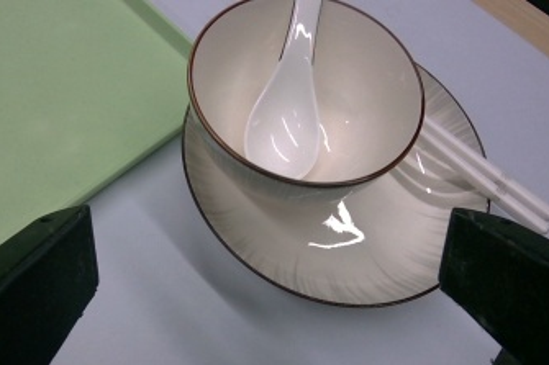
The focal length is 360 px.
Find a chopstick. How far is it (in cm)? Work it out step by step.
Location: (523, 205)
Opposite edges: (477, 187), (492, 166)
Size in pixels = √((492 − 477)² + (187 − 166)²) = 26 px
Real size ≈ 1.5 cm
Depth = focal length × real size ÷ size in pixels = 360 × 1.5 ÷ 26 = 20.8 cm
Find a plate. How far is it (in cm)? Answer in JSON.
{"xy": [346, 251], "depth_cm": 20.6}
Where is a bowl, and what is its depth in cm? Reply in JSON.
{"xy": [369, 87], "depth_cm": 20.3}
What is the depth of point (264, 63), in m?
0.206
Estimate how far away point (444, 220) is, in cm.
21.0
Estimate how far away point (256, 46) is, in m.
0.200
